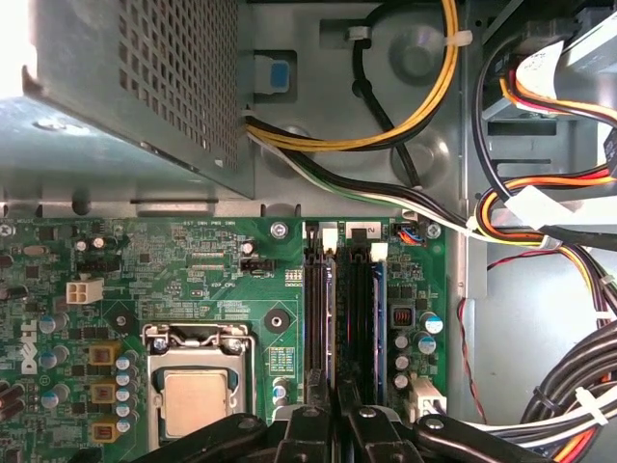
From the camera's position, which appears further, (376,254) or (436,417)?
(376,254)

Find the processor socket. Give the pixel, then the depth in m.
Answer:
(198, 395), 0.178 m

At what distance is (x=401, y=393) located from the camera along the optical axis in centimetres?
17.1

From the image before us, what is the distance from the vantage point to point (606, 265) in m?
0.195

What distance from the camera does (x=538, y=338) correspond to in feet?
0.642

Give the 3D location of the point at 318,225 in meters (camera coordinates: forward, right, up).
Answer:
(0.177, 0.005, 0.005)

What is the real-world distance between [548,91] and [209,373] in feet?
0.573

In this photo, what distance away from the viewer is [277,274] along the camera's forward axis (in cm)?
18.2

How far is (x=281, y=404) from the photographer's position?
7.12 inches

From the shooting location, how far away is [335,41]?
19.0cm

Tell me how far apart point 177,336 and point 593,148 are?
0.220 meters

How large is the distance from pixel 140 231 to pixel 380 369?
12.7 cm

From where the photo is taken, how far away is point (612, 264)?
19.3 centimetres

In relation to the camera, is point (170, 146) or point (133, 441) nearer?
point (170, 146)

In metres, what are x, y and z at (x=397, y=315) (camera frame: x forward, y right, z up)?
(0.175, 0.041, -0.036)

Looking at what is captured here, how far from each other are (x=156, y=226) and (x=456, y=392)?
16.8 centimetres

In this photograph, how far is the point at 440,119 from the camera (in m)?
0.189

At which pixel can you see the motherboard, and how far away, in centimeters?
(192, 281), 18.3 centimeters

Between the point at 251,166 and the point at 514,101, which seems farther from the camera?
the point at 251,166
